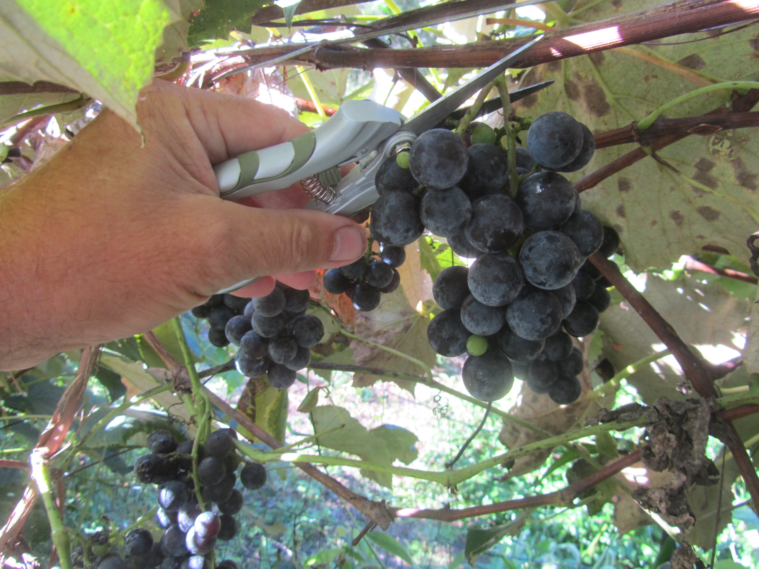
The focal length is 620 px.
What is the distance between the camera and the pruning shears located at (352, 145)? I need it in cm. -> 26.2
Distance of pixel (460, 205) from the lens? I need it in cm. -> 22.2
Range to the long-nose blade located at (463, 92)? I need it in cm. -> 25.1
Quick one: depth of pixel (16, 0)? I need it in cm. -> 14.3
